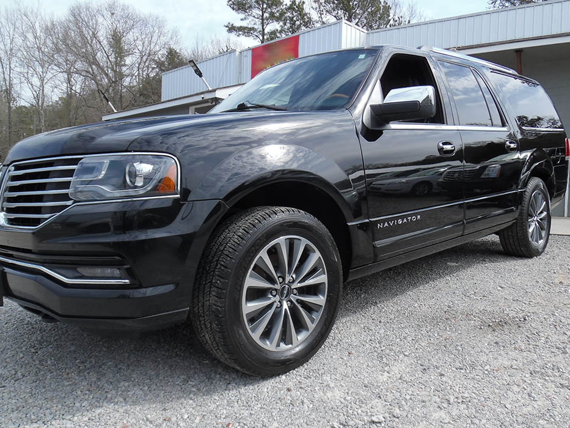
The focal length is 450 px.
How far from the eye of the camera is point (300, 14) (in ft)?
92.8

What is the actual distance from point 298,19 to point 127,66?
15808mm

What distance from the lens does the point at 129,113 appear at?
16.6 metres

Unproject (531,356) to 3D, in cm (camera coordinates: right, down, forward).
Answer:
(136, 78, 249)

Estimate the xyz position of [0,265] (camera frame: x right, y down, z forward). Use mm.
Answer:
(-1392, 250, 2183)

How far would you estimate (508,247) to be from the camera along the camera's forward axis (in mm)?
4743

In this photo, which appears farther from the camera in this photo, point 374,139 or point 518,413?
point 374,139

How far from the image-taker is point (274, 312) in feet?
7.30

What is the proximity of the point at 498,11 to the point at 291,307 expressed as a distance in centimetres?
1187

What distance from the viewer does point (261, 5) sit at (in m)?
29.7

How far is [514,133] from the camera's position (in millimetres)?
4194

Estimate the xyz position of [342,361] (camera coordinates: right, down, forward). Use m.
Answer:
(0.31, 0.80, 2.42)

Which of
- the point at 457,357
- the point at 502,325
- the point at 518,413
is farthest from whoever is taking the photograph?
the point at 502,325

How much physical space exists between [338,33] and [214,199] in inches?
497

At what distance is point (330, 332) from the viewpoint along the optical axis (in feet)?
8.62

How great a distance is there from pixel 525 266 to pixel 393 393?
9.88ft

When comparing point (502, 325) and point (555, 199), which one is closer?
point (502, 325)

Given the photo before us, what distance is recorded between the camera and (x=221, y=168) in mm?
2023

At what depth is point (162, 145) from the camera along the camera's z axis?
193 centimetres

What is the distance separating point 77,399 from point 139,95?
38.1 m

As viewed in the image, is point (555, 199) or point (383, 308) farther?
point (555, 199)

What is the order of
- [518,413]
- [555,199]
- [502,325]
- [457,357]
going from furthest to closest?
[555,199] > [502,325] > [457,357] > [518,413]

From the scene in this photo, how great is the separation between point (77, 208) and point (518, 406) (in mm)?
2077
